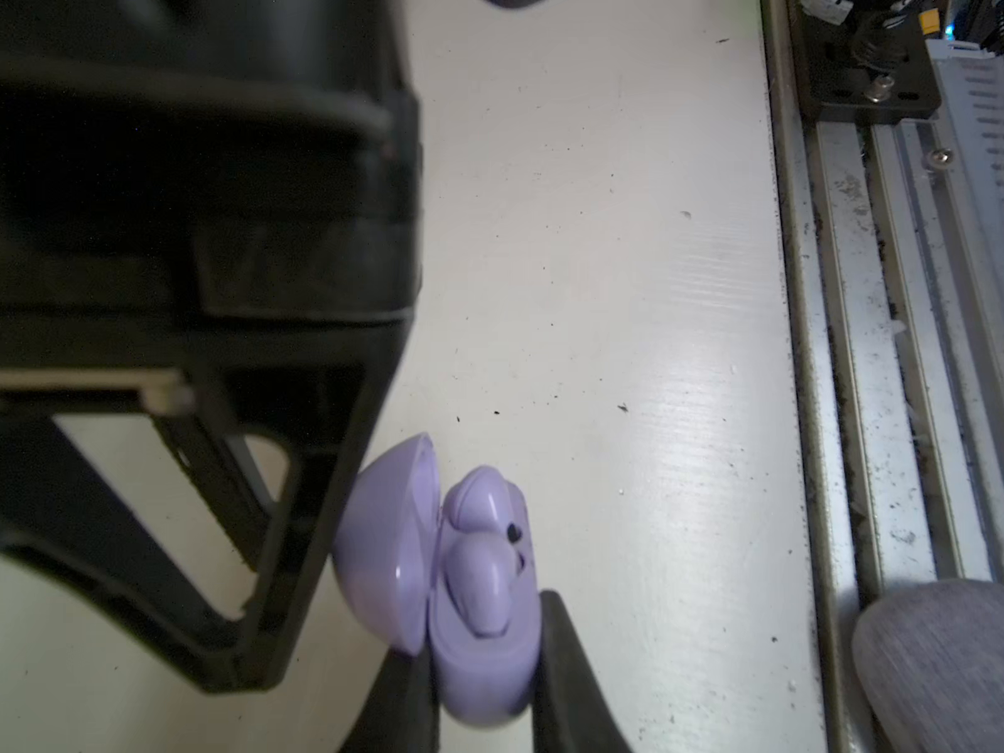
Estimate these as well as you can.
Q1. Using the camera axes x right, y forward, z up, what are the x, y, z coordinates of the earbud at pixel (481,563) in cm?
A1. -0.1, 7.5, -3.2

